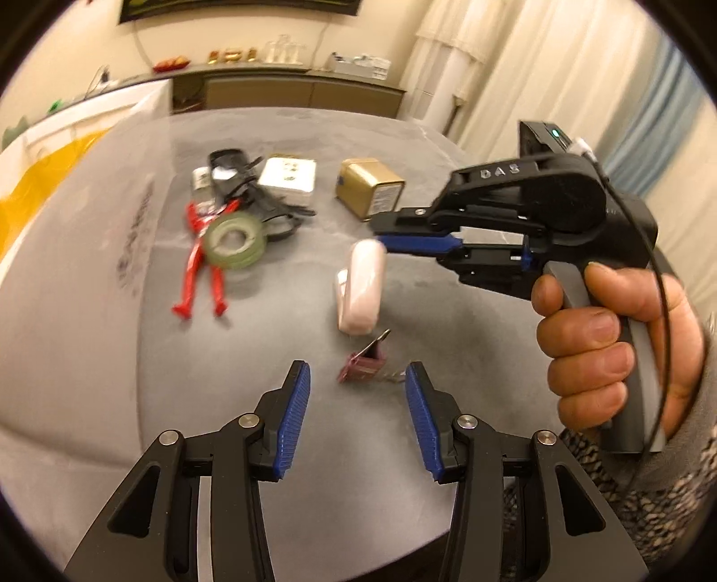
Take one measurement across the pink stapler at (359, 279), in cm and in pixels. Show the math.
Physical size ≈ 5.8 cm
Opposite edges: (352, 335), (365, 239)
Apparent size = √((365 − 352)² + (335 − 239)²) = 97 px
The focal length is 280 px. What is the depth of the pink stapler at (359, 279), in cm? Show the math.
Distance = focal length × physical size / apparent size = 280 × 5.8 / 97 = 16.7 cm
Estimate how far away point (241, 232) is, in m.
0.193
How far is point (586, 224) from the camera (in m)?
0.103
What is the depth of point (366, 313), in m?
0.155
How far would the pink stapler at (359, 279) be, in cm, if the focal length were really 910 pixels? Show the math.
Distance = focal length × physical size / apparent size = 910 × 5.8 / 97 = 54.4 cm
